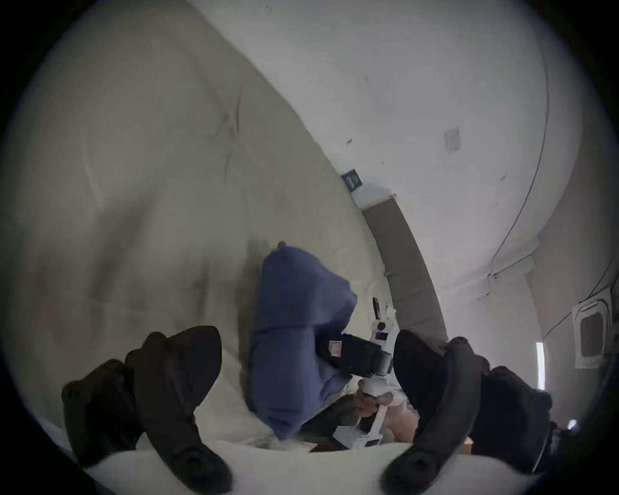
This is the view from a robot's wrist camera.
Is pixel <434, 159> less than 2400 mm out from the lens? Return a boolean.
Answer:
True
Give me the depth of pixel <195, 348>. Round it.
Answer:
About 6 cm.
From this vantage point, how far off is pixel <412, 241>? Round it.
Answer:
About 112 cm.
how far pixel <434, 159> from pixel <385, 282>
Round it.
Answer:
About 108 cm.
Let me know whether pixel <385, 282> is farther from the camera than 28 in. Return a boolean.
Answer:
True
